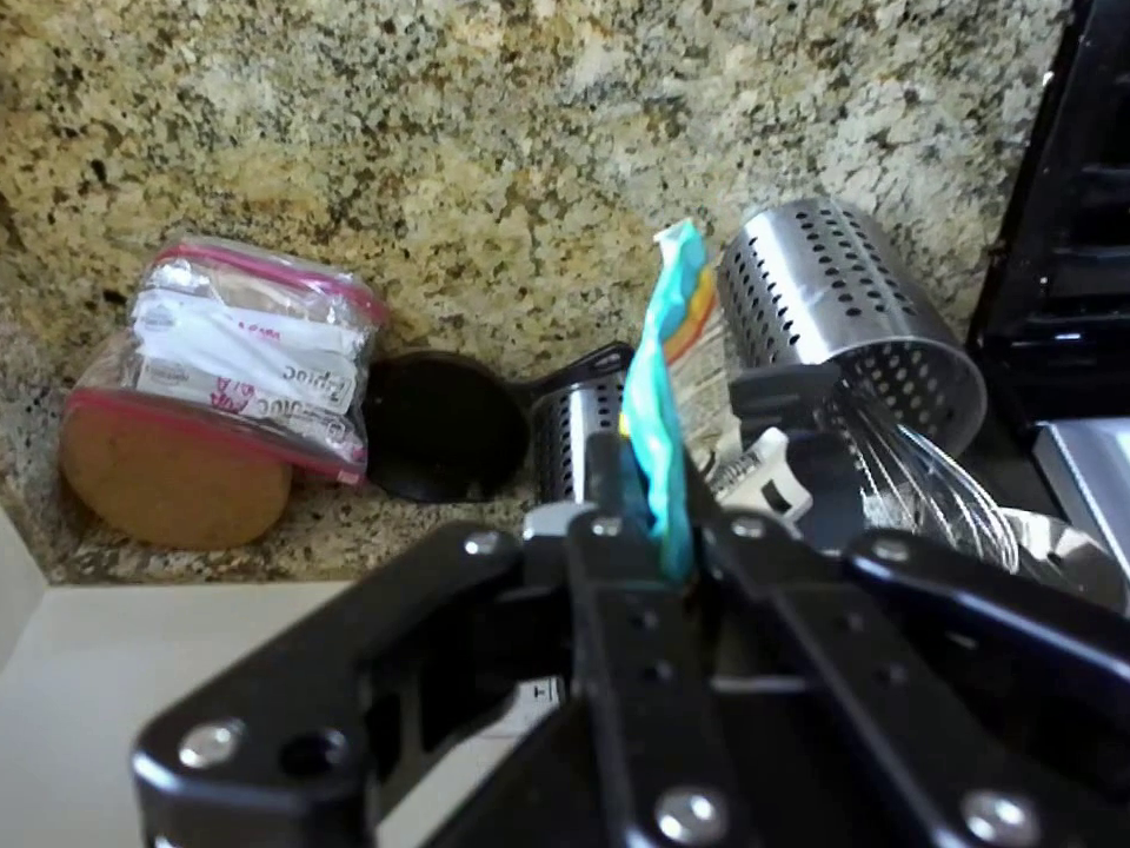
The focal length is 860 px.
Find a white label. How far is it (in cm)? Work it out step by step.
Pixel: (279, 357)
Endpoints: (141, 339), (357, 385)
Span in the image = sqrt((357 - 141)^2 + (385 - 339)^2) = 221 px
Actual span: about 15.1 cm
Depth = focal length * actual span / span in the image = 860 * 15.1 / 221 = 58.8 cm
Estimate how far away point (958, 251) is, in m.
0.62
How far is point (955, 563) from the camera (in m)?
0.12
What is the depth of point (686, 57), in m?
0.55
